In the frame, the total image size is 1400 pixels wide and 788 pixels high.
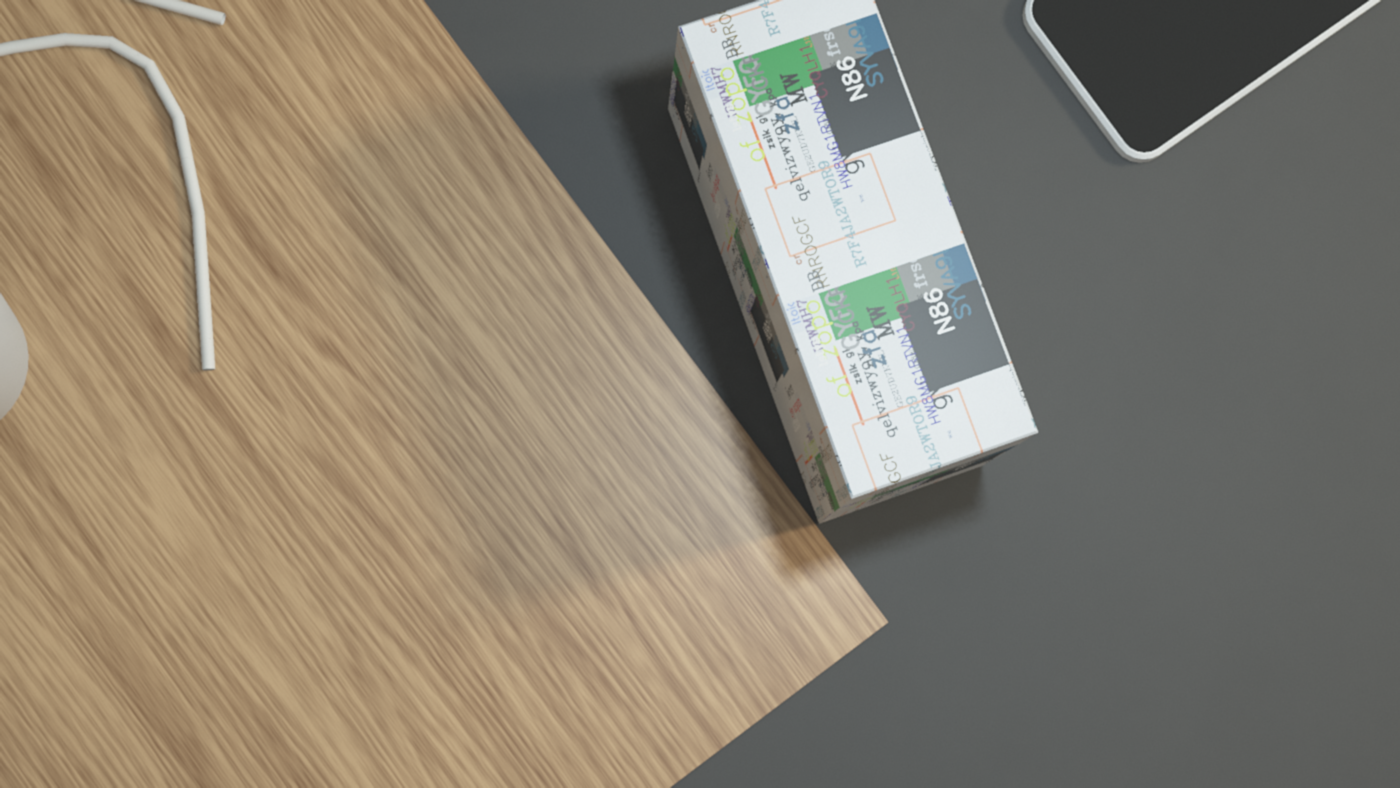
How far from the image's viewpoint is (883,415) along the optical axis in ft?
2.167

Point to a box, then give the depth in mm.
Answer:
(843, 250), 668 mm

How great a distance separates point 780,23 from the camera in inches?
26.68

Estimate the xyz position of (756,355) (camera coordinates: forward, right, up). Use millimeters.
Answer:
(760, 21, 14)

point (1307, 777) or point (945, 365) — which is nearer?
point (945, 365)

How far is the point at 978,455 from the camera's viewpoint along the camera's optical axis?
673mm

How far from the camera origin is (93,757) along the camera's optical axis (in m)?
0.726

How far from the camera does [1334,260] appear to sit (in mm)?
776

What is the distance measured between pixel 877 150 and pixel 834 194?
0.020 meters

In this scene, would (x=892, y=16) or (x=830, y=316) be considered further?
(x=892, y=16)

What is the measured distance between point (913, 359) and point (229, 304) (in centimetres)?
25.6

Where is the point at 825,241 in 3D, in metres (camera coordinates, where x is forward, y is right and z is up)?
(0.668, 0.040, 0.049)

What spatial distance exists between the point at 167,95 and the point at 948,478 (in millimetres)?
318

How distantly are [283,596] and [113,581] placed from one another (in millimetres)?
60

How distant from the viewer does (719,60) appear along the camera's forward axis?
0.675 meters

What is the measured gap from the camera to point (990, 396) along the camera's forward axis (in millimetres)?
663

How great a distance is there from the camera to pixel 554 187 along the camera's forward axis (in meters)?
0.764
